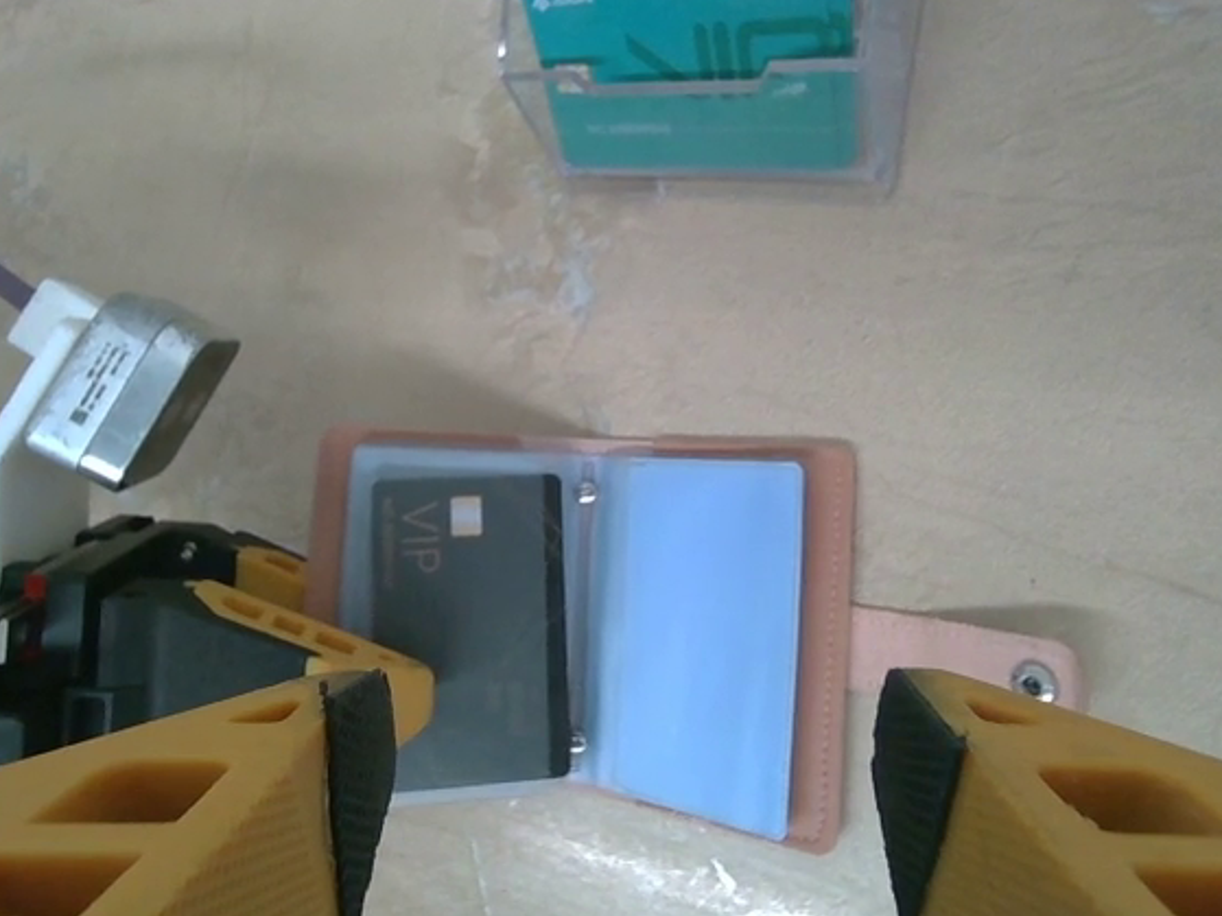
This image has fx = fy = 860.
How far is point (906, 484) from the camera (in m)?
0.227
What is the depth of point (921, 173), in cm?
23.5
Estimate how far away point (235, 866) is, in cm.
6.2
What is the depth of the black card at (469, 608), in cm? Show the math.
Real size ≈ 8.4 cm
Edge pixels: (464, 478), (476, 784)
Size in pixels = √((476 − 464)² + (784 − 478)²) = 306 px
Depth = focal length × real size / size in pixels = 860 × 8.4 / 306 = 23.6 cm
